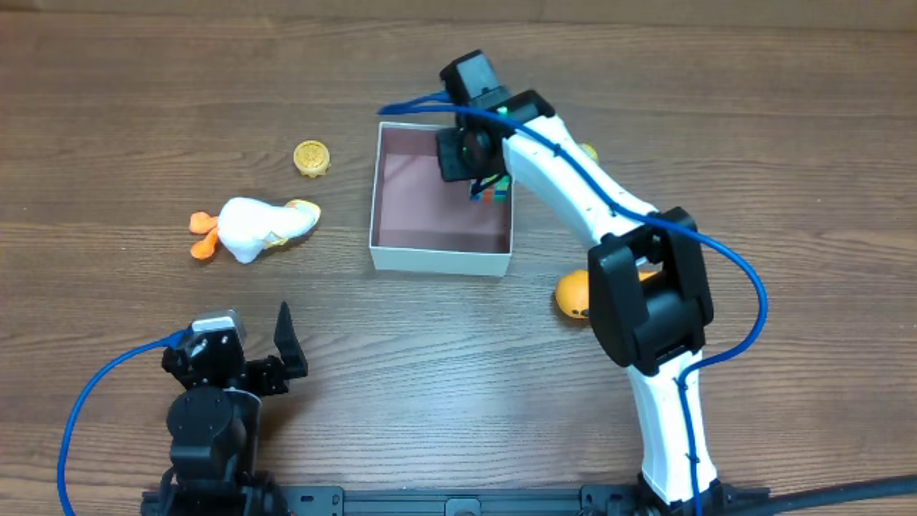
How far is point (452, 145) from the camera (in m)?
0.849
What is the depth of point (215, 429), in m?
0.576
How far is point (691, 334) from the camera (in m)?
0.577
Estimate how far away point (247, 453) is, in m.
0.650
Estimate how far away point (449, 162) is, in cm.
84.8
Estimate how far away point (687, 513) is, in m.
0.681
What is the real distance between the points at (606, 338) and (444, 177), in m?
0.345
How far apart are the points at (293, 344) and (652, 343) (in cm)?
37.9
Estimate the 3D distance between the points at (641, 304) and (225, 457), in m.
0.401
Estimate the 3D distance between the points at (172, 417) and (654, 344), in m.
0.429
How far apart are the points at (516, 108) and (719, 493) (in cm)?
45.8
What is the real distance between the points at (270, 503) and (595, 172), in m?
0.476
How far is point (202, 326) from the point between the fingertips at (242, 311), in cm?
4.8
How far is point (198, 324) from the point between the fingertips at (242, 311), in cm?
5.1
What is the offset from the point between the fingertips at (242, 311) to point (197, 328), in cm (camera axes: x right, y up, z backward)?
-4.5, -1.8, 2.3
